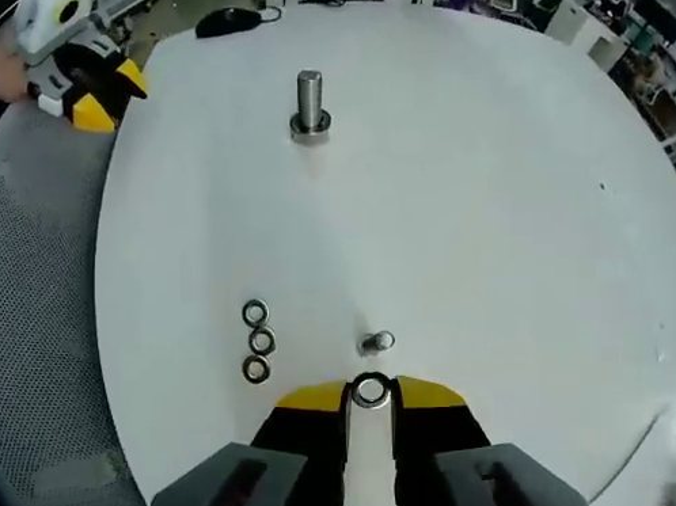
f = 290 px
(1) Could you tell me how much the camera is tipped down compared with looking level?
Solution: approx. 69 degrees
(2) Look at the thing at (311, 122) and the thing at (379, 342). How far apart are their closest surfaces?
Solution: approx. 16.6 cm
